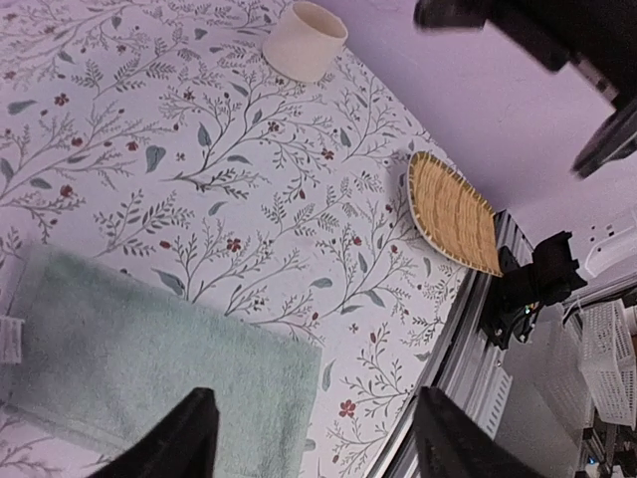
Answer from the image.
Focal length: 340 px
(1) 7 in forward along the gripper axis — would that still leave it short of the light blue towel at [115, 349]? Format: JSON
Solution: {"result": false}
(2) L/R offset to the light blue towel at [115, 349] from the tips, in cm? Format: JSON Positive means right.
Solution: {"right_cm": -14.8}
